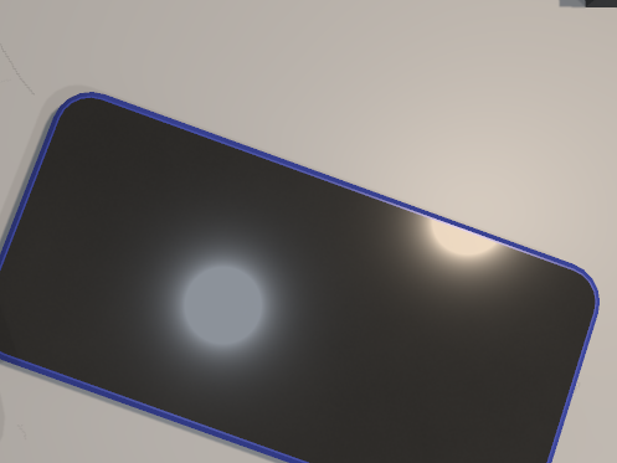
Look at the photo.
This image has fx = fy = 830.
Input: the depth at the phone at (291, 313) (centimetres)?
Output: Looks like 21.5 cm.
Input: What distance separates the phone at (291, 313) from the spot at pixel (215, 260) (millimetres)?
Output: About 24 mm.
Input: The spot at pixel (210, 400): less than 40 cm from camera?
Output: Yes.
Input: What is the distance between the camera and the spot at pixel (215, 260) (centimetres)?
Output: Its depth is about 21.3 cm.
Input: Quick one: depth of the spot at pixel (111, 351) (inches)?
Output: Roughly 8.2 in.
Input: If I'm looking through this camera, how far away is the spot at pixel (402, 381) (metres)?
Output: I'd estimate 0.217 m.
